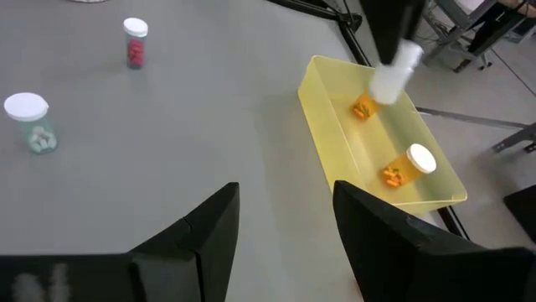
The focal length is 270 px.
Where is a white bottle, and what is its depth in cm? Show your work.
Location: (391, 76)
Endpoints: (376, 101), (410, 41)
Span in pixels = sqrt((410 - 376)**2 + (101 - 41)**2) = 69 px
Actual span ~ 6.9 cm
Depth = focal length * actual span / span in pixels = 270 * 6.9 / 69 = 27.0 cm
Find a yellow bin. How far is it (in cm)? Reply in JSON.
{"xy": [360, 145], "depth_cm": 45.1}
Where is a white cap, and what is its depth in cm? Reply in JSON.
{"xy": [25, 105], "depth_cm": 21.8}
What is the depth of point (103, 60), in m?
0.343
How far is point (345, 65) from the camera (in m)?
0.439
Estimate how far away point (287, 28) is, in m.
0.557
